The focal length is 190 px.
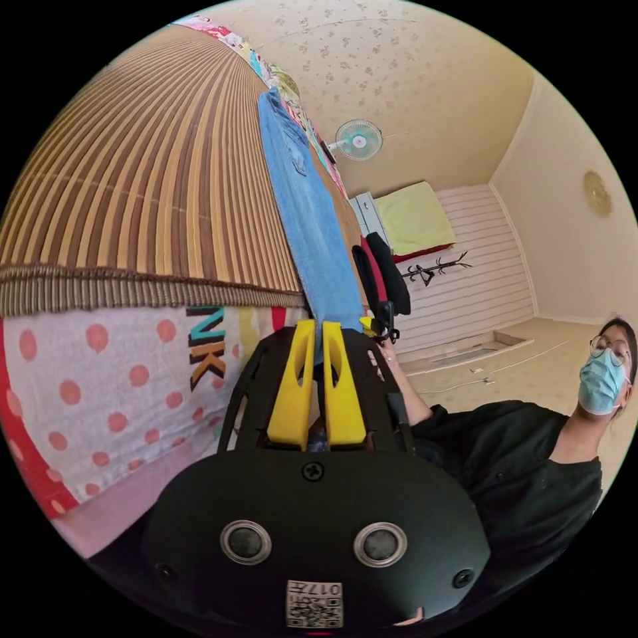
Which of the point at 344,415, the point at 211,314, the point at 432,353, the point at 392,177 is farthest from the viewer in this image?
the point at 432,353

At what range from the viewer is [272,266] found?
0.514ft

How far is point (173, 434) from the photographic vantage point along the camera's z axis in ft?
0.244

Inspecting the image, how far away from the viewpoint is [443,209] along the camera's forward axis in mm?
2217

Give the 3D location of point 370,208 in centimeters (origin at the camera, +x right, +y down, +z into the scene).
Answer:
(66.1, -157.2, 218.9)

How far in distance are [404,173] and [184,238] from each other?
2.848 meters

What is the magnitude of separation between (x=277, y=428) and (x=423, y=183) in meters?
3.154

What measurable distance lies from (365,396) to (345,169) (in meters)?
2.443

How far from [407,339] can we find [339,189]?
7.990ft

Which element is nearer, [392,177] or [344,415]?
[344,415]

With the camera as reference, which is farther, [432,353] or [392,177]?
[432,353]

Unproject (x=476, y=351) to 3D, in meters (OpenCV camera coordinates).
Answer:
(2.027, 0.347, 1.927)

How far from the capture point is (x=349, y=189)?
2061 mm

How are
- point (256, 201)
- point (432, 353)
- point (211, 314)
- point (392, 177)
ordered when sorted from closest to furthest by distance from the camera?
point (211, 314), point (256, 201), point (392, 177), point (432, 353)

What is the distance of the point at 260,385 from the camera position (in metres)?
0.078

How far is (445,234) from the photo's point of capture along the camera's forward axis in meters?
2.035

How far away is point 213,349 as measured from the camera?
0.321ft

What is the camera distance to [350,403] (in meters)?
0.073

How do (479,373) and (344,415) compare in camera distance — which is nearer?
(344,415)

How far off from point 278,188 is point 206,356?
0.731 feet

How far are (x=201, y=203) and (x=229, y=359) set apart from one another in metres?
0.106

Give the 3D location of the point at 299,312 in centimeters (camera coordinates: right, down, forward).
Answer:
(-2.3, -1.4, 19.7)

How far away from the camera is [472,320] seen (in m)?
2.320
